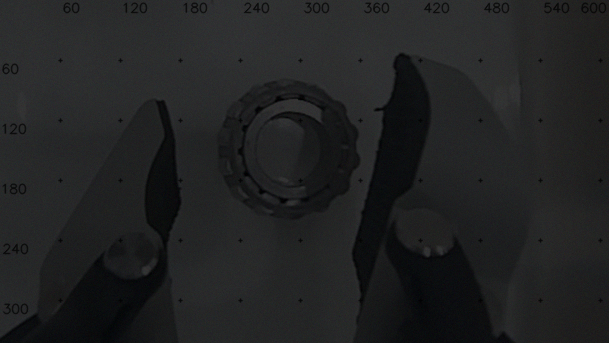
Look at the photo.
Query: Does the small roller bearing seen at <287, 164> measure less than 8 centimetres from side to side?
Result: Yes
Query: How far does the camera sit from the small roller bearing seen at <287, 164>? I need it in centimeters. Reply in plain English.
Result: From where the picture was taken, the small roller bearing seen at <287, 164> is about 15.8 centimetres away.
